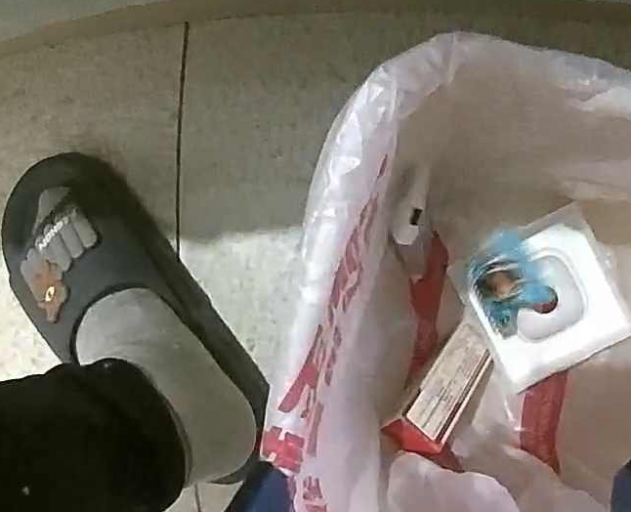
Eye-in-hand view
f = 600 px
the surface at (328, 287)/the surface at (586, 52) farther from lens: surface at (586, 52)
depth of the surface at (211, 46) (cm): 44.0
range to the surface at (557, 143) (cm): 24.3
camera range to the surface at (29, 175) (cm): 42.3
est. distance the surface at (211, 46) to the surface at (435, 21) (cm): 16.9
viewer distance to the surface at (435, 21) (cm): 41.9
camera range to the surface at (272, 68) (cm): 43.4
